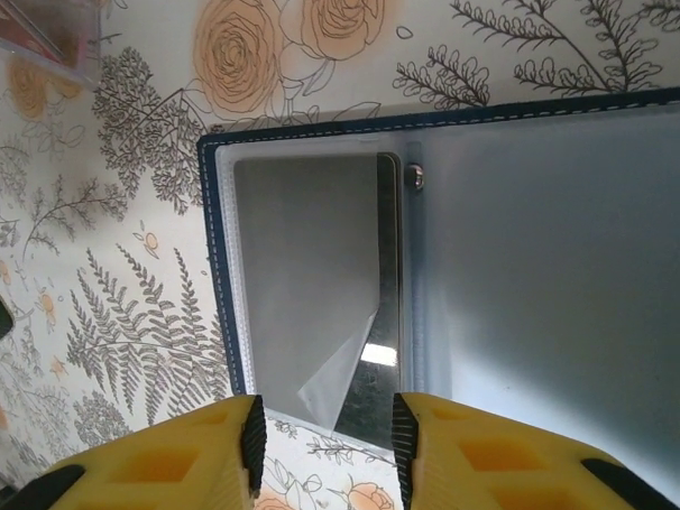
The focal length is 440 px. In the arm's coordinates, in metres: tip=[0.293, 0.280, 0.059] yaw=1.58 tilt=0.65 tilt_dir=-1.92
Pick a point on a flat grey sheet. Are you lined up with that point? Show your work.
Flat grey sheet: pixel (304, 275)
Spot straight below the gripper: (399, 352)
Gap right in the picture ≈ -0.031 m
Gap up in the picture ≈ 0.018 m
Picture right, in the arm's axes = (cos(yaw), sin(yaw)) = (cos(1.58), sin(1.58)) = (-0.009, 1.000)
Picture up, in the arm's axes = (-sin(yaw), cos(yaw)) = (-1.000, -0.009)
Move = gap right × picture right + gap up × picture up = -0.031 × (-0.009, 1.000) + 0.018 × (-1.000, -0.009) = (-0.018, -0.031) m
Target = tip + move = (0.293, 0.280) + (-0.018, -0.031) = (0.275, 0.249) m
Length of the move = √((-0.018)² + (-0.031)²) = 0.036 m
Lined up (within 0.02 m)? 0.036 ≥ 0.02, so no
